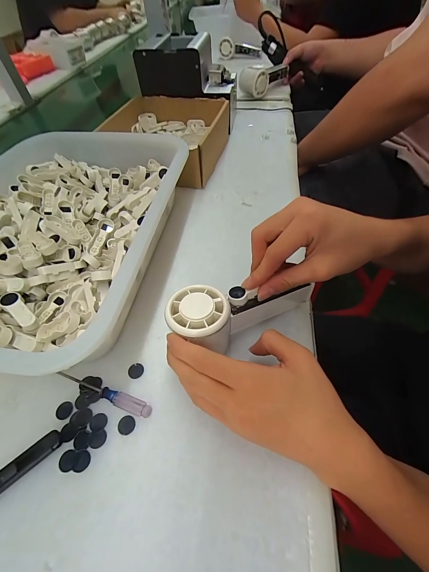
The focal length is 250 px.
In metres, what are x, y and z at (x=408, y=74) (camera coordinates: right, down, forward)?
(0.254, -0.276, 0.327)

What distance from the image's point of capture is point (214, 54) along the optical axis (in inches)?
34.36

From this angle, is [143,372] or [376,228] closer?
[376,228]

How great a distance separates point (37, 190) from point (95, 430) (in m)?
0.329

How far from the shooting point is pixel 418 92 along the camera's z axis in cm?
33.4

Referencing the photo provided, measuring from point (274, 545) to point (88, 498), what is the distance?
141mm

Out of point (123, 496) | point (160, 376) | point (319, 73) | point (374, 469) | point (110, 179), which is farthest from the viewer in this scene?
point (319, 73)

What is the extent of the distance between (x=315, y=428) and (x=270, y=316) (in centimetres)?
11.6

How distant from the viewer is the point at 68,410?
0.760 feet

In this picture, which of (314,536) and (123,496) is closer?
(314,536)

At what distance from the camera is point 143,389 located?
0.240 m

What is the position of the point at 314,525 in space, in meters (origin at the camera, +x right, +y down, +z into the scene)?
(0.071, 0.170, 0.177)

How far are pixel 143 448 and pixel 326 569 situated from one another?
15.0 centimetres

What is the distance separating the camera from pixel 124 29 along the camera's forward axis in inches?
45.84

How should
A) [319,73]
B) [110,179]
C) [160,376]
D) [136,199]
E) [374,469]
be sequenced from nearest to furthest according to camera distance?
[374,469]
[160,376]
[136,199]
[110,179]
[319,73]

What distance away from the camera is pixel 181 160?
0.333m

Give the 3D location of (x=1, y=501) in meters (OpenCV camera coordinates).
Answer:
(-0.165, 0.167, 0.194)

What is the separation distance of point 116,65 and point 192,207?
1171 millimetres

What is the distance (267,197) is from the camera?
1.353ft

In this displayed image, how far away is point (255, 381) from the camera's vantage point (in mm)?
178

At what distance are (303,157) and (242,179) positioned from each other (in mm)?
192

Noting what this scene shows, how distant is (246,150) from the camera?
0.494 m

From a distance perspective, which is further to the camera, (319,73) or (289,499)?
(319,73)
